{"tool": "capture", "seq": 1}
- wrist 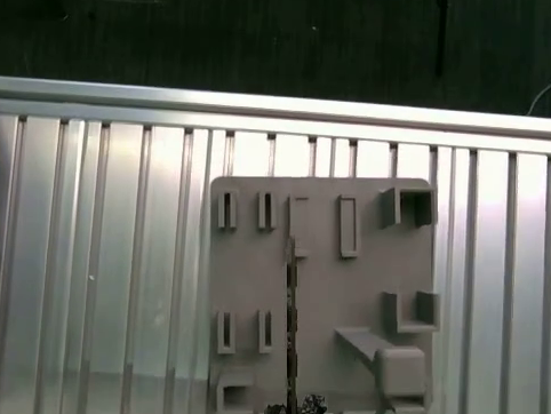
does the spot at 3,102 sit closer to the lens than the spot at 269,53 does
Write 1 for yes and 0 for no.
1
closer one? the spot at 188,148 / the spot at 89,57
The spot at 188,148
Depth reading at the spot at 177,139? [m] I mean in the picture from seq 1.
0.434 m
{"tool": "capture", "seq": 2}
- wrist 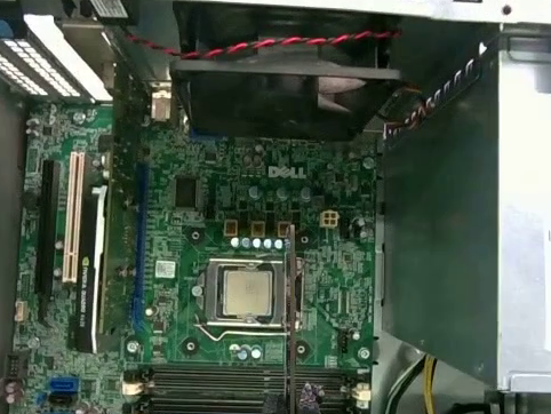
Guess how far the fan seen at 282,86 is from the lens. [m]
0.204 m
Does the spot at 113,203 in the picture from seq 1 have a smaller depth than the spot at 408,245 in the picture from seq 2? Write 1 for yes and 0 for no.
0
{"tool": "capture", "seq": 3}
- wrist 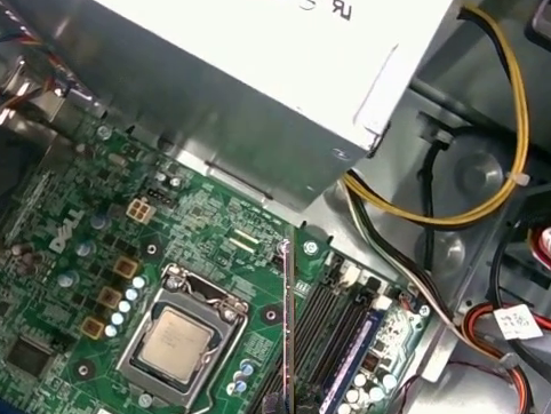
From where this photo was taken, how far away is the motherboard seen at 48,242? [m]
0.245 m
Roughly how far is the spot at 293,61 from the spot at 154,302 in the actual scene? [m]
0.166 m
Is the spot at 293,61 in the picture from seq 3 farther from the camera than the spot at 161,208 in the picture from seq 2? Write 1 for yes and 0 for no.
0
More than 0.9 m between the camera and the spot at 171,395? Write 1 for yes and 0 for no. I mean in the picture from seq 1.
0
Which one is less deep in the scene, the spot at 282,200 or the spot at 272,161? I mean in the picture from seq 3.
The spot at 272,161
